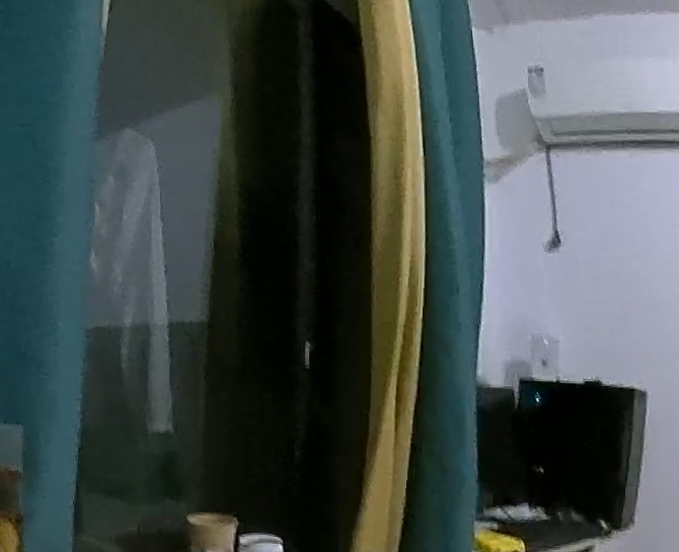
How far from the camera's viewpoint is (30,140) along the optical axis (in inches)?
26.35

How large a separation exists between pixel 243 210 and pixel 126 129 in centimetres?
39.6

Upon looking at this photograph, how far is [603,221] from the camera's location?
233.9 centimetres

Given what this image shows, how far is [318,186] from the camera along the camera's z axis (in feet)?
5.14

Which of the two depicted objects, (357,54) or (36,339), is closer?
(36,339)

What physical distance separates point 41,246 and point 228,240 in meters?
0.90

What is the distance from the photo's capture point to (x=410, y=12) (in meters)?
1.61

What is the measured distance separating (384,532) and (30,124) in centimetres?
106.9

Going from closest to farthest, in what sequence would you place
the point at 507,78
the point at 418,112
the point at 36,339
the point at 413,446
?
the point at 36,339
the point at 413,446
the point at 418,112
the point at 507,78

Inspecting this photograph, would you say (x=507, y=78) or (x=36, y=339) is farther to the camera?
(x=507, y=78)

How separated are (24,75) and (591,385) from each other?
188.3cm

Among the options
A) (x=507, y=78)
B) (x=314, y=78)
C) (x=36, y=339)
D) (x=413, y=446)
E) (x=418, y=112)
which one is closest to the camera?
(x=36, y=339)

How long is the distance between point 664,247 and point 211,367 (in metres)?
1.76

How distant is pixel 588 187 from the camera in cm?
239.3

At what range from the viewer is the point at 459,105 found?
1896 millimetres

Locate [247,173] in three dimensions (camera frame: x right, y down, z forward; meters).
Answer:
(-0.219, -0.263, 1.571)

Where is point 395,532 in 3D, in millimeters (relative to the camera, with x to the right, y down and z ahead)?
(143, 556, 1312)

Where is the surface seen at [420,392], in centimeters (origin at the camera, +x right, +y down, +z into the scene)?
(18.4, 25.2, 138.7)

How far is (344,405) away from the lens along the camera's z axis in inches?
55.79

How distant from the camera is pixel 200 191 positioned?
148.6cm

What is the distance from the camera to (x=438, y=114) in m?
1.54

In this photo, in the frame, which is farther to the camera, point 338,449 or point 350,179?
point 350,179

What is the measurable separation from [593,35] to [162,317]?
7.062 feet
